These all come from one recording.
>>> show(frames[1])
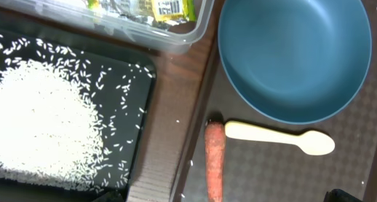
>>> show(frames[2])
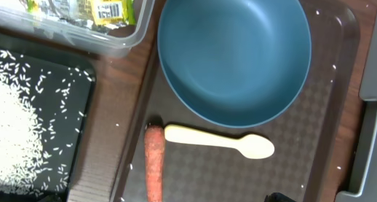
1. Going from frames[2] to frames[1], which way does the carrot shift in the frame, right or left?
Right.
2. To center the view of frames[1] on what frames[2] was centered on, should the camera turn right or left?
Right.
